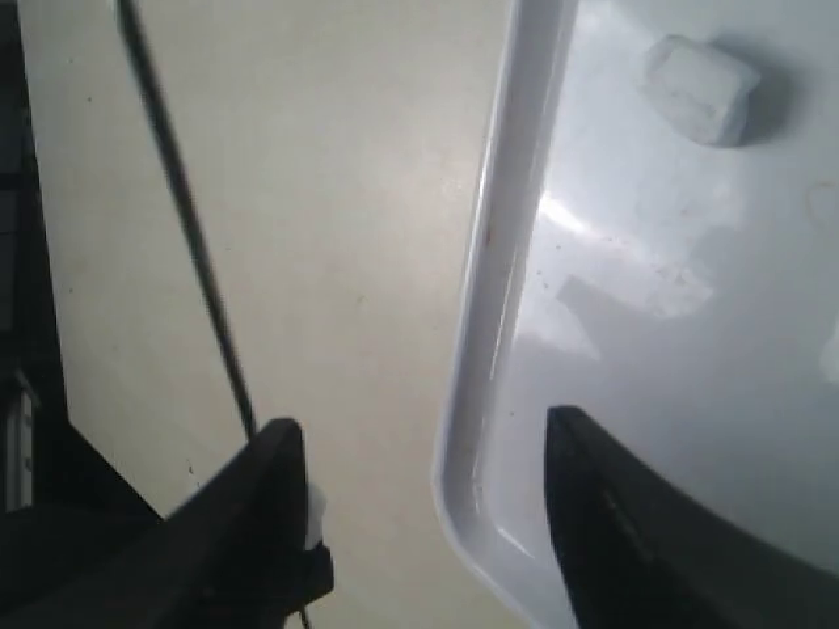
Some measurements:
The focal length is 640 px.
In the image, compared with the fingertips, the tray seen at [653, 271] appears higher.
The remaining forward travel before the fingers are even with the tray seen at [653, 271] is 7 cm.
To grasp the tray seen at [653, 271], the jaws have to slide right.
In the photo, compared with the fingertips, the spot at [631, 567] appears lower.
